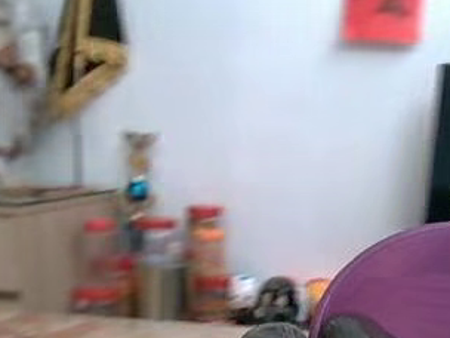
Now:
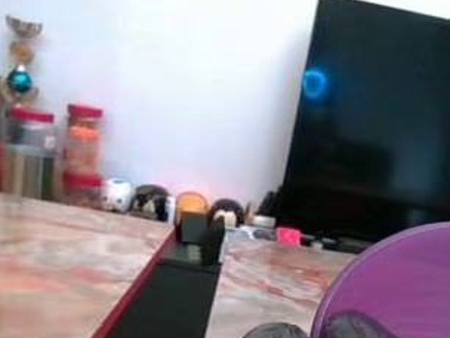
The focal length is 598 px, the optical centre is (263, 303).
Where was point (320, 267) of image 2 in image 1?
out of view
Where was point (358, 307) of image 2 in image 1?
on the gripper
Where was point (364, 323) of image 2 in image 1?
on the gripper
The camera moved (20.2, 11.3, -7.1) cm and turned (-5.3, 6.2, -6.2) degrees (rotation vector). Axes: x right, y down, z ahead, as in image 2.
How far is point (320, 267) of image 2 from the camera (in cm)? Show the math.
Same point in image 1: out of view, so can't triangulate
Estimated depth ≈ 95.1 cm
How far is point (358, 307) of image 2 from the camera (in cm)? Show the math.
Same point in image 1: it moves with the camera, so can't triangulate
Estimated depth ≈ 11.9 cm
